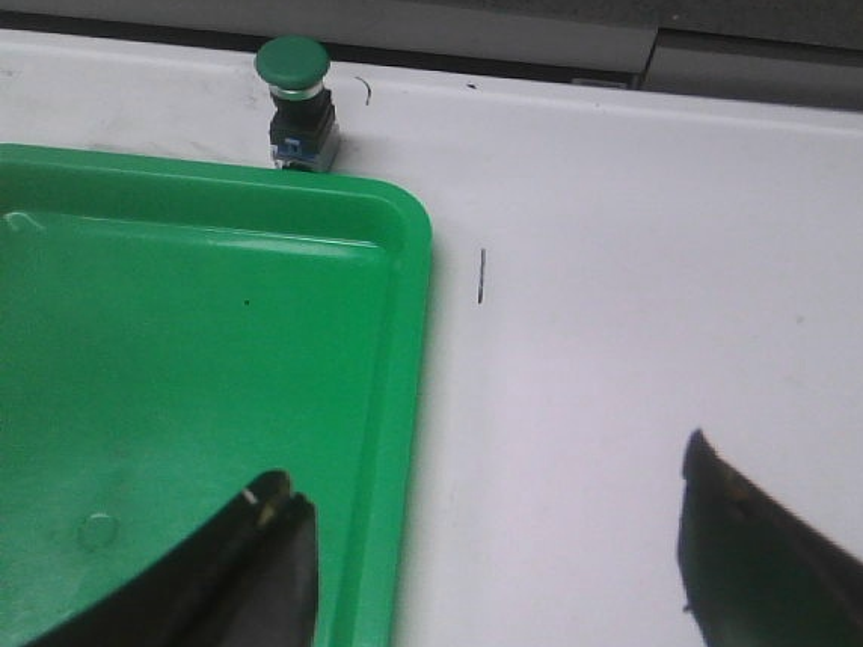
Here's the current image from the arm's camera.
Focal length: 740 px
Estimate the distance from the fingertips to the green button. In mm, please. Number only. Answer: 330
